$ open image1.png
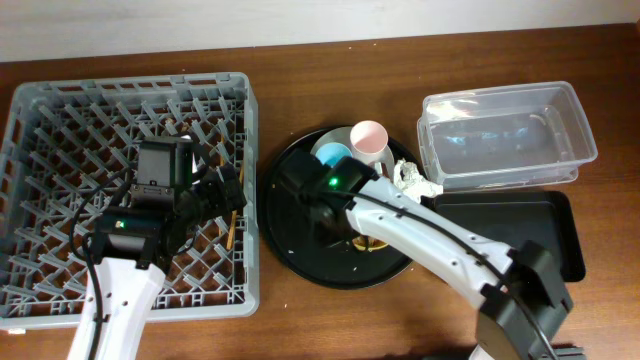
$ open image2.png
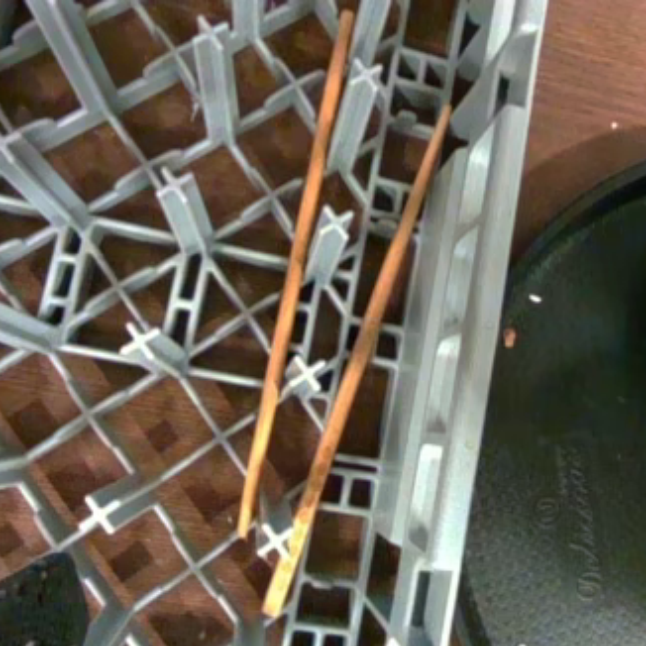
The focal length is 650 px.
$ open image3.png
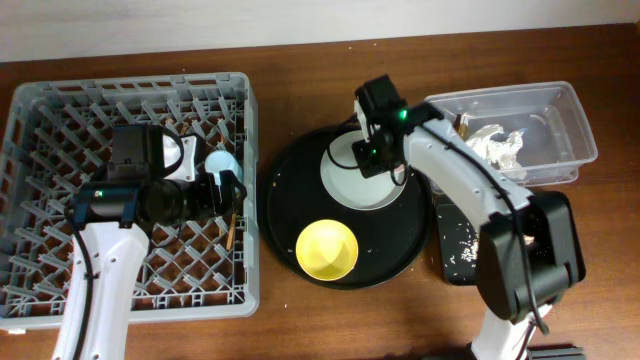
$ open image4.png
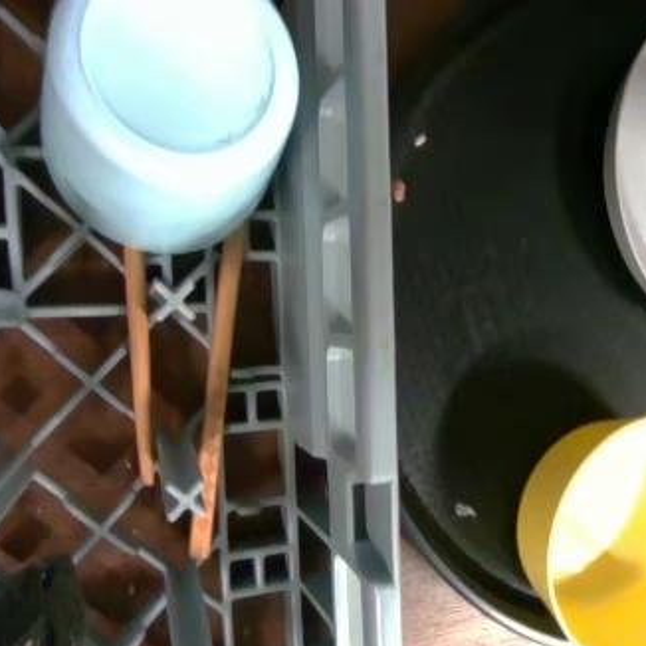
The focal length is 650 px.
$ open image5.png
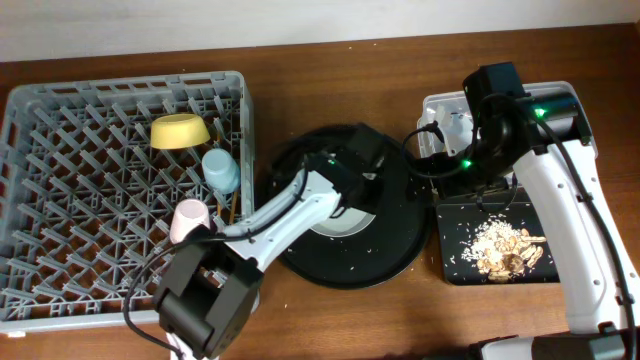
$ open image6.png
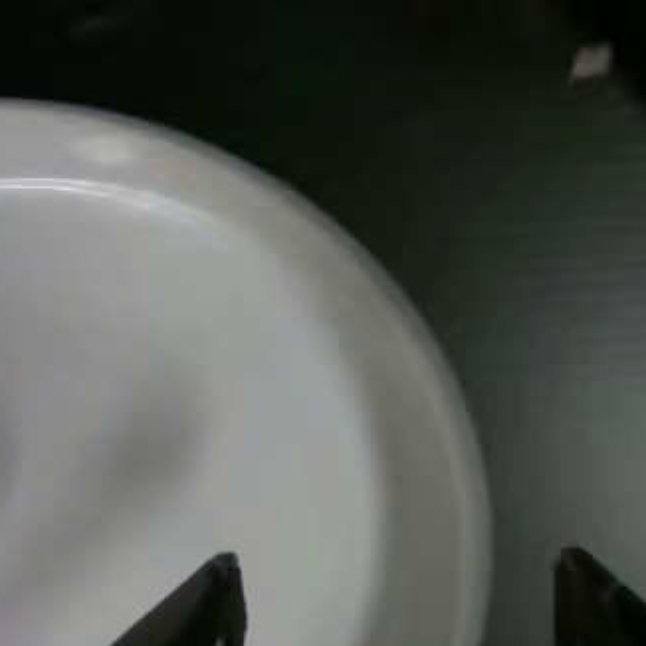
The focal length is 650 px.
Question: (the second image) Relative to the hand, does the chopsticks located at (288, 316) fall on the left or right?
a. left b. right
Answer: a

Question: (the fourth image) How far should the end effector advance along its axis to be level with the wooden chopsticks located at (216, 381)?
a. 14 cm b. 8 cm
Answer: a

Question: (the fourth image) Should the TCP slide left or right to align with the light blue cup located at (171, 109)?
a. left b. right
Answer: a

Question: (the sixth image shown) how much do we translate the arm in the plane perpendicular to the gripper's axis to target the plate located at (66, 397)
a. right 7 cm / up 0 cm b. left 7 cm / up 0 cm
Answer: b

